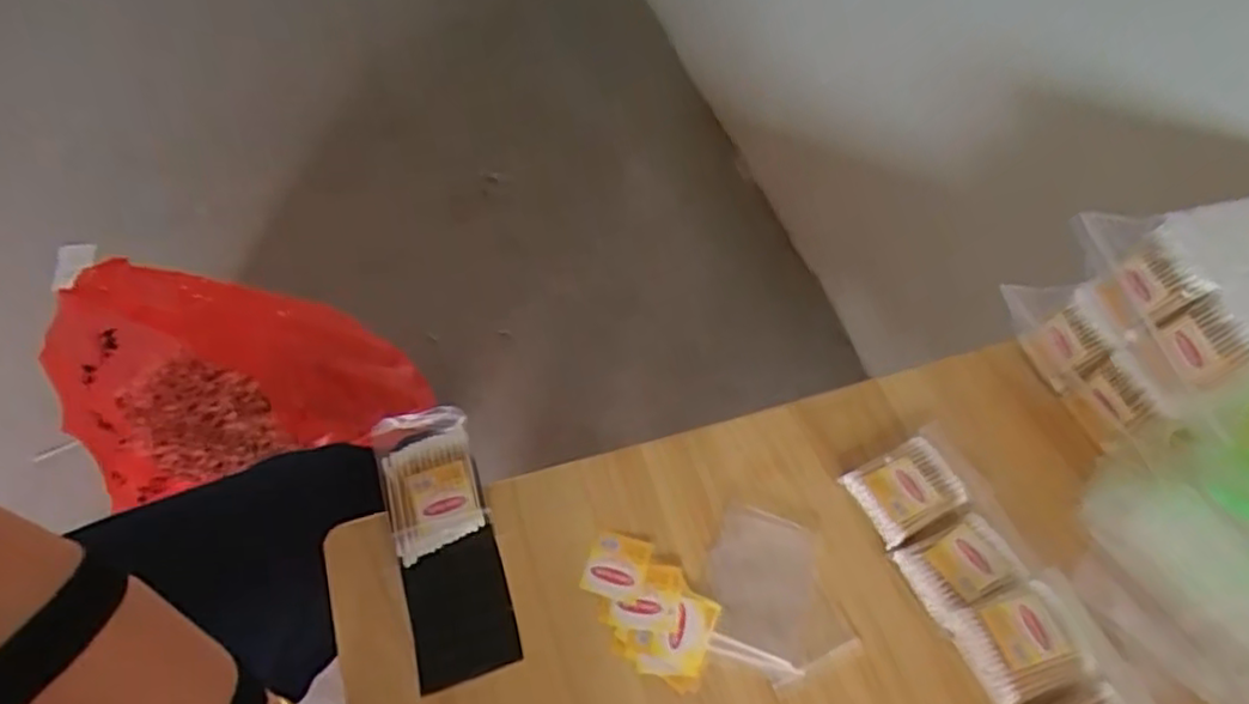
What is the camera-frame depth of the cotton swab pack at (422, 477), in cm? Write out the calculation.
Opposite edges: (408, 414), (438, 550)
True span across the view ≈ 9.5 cm
Span in the image = √((438 - 408)² + (550 - 414)²) = 139 px
Focal length ≈ 760 px
Depth = focal length × true span / span in the image = 760 × 9.5 / 139 = 51.9 cm
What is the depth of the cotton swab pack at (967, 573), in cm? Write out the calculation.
Opposite edges: (911, 589), (1005, 540)
True span across the view ≈ 7.2 cm
Span in the image = √((1005 - 911)² + (589 - 540)²) = 106 px
Depth = focal length × true span / span in the image = 760 × 7.2 / 106 = 51.6 cm
